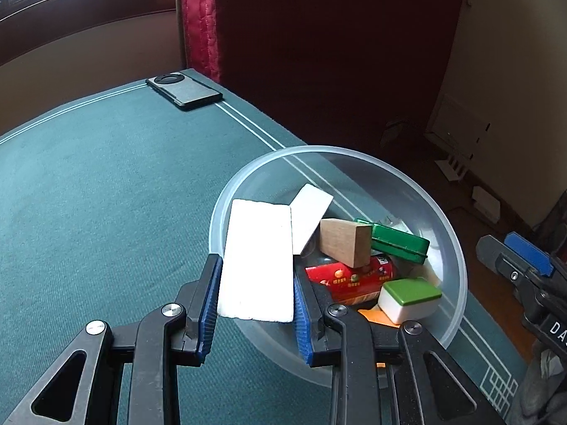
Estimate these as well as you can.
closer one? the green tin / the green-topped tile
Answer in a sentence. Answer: Comparing the green tin and the green-topped tile, the smaller distance from the camera belongs to the green-topped tile.
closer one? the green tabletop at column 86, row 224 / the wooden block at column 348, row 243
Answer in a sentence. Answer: Comparing the green tabletop and the wooden block at column 348, row 243, the smaller distance from the camera belongs to the wooden block.
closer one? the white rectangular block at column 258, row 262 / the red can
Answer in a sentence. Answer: Comparing the white rectangular block at column 258, row 262 and the red can, the smaller distance from the camera belongs to the white rectangular block.
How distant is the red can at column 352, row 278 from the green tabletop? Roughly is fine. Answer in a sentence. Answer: The green tabletop and the red can are 0.23 metres apart.
